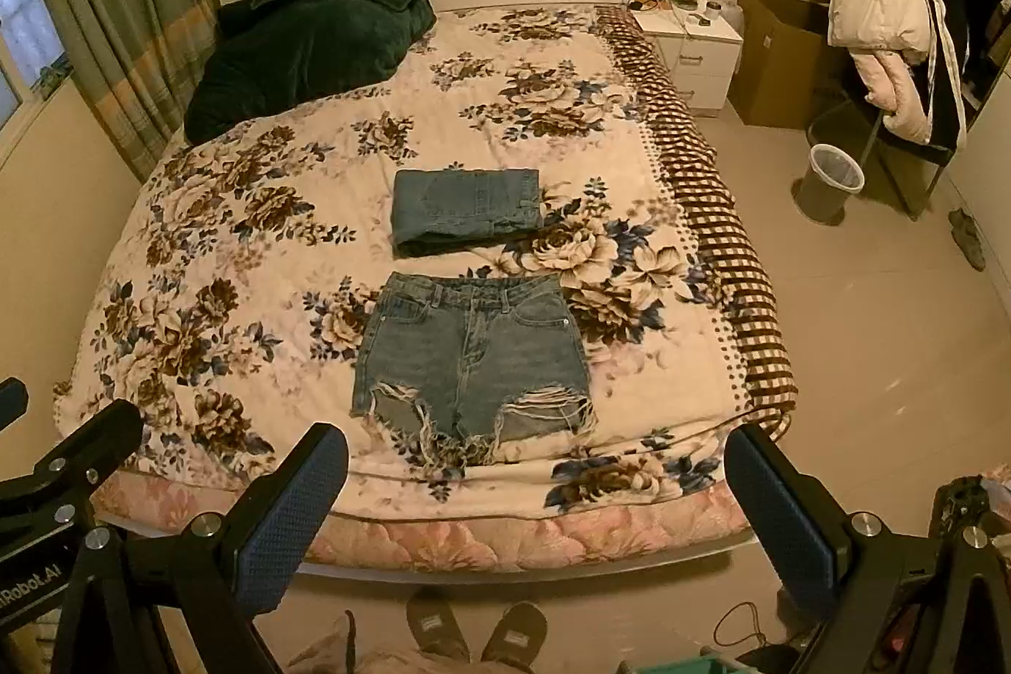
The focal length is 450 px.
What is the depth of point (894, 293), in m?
1.455
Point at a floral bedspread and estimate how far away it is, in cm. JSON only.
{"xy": [252, 260], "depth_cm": 90.7}
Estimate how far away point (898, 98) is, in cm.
117.2
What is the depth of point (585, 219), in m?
0.947
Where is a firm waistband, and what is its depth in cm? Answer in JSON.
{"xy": [488, 293], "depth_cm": 84.6}
